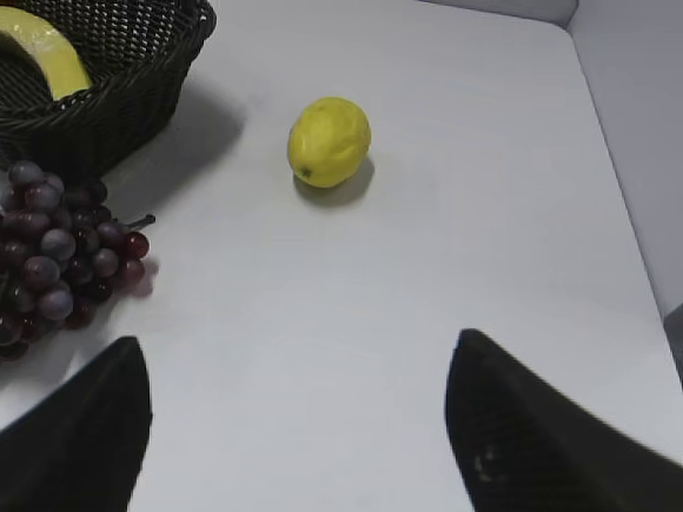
how much sideways and how much vertical for the gripper to target the basket located at x=154, y=73
(in centimetres)
9.1 centimeters to the left, 2.8 centimeters up.
